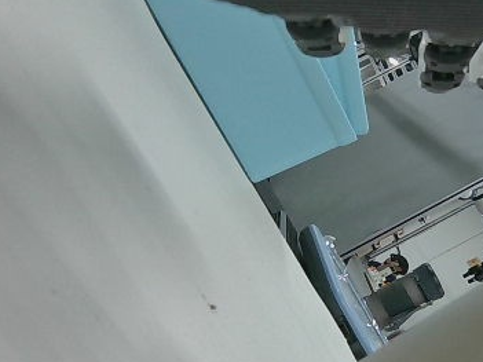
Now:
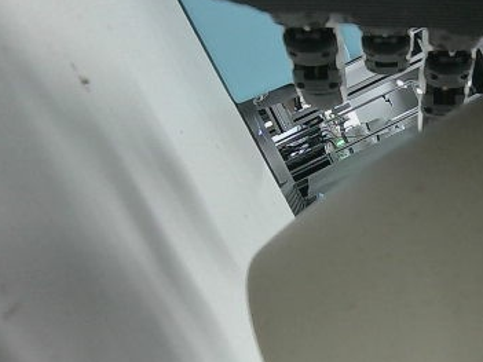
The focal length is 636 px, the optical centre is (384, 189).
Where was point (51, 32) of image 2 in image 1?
[186, 272]
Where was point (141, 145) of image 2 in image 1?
[243, 331]
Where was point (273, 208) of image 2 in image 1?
[299, 290]
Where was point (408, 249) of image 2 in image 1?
out of view
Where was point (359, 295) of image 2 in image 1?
out of view
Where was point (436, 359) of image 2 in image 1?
out of view
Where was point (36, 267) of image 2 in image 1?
out of view
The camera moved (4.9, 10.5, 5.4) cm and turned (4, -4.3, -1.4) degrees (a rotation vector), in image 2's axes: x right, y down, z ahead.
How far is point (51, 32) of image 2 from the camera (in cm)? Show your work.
Match in image 1: (186, 272)
Lens distortion: small
Corrected for the turn = (186, 272) rotated by (-4, 4.3, 1.4) degrees = (233, 311)
Parallax in y = 311 - 32 = 279 px
Pixels from centre = 311 - 189 = 122 px
Depth = (focal length * move down - pixels from centre * move ahead) / parallax = (636 * 10.5 - 122 * 5.4) / 279 = (6678 - 658.8) / 279 = 6019.2 / 279 = 21.6 cm
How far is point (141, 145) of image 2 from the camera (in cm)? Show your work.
Match in image 1: (243, 331)
Lens distortion: small
Corrected for the turn = (243, 331) rotated by (-4, 4.3, 1.4) degrees = (286, 373)
Parallax in y = 373 - 145 = 228 px
Pixels from centre = 373 - 189 = 184 px
Depth = (focal length * move down - pixels from centre * move ahead) / parallax = (636 * 10.5 - 184 * 5.4) / 228 = (6678 - 993.6) / 228 = 5684.4 / 228 = 24.9 cm
